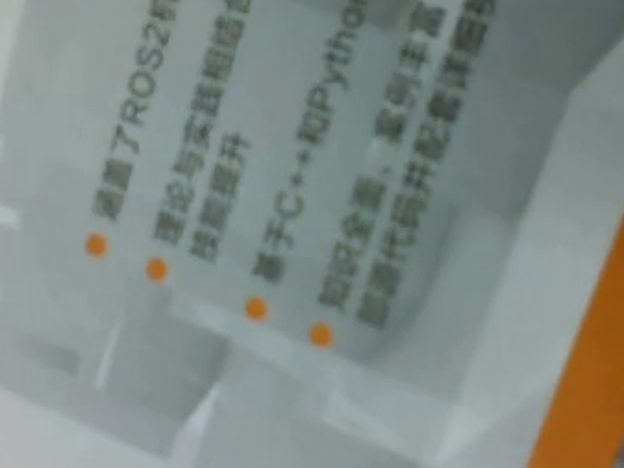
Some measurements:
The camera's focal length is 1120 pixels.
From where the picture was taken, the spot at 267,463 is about 14.9 cm away.
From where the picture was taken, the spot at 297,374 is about 14.7 cm away.
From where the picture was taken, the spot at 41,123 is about 15.2 cm away.
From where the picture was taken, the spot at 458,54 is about 13.9 cm away.
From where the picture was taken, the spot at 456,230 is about 14.1 cm away.
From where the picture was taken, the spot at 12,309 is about 15.5 cm away.
